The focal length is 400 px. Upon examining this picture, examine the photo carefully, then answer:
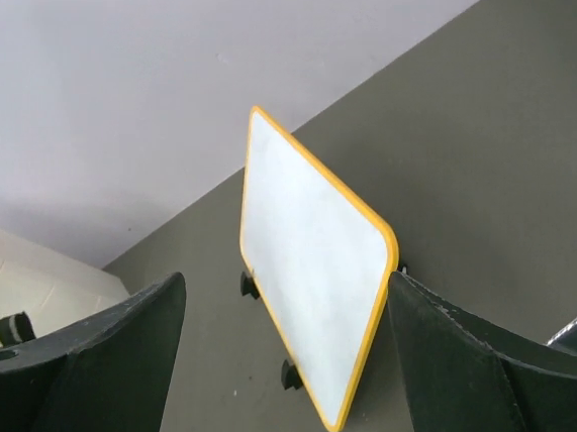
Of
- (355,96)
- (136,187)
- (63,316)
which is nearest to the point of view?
(355,96)

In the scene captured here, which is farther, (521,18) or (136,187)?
(136,187)

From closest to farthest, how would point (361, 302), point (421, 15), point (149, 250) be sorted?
1. point (361, 302)
2. point (421, 15)
3. point (149, 250)

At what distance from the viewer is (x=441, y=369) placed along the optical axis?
94mm

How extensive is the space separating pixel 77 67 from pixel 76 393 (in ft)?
2.023

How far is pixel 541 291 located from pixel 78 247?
35.64 inches

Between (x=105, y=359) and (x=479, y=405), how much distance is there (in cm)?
7.8

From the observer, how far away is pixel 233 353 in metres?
0.508

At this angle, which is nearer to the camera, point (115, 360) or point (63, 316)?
point (115, 360)

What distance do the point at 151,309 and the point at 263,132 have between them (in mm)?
342

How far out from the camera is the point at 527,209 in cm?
34.6

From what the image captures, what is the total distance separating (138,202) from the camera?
79.7cm

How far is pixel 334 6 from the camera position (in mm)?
525

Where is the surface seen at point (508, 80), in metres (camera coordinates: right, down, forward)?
(0.242, -0.149, 0.429)

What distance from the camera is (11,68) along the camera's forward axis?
573 mm

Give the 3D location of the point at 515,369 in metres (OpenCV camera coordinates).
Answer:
(0.038, 0.026, 0.064)

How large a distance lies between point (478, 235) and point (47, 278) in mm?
636

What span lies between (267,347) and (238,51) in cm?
40.5

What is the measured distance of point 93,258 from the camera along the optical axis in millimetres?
941

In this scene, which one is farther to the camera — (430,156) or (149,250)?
(149,250)

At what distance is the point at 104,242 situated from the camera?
89.4 cm

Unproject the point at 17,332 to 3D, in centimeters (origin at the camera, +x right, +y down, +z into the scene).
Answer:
(-22.1, 9.5, 32.2)

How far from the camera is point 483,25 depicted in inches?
19.53
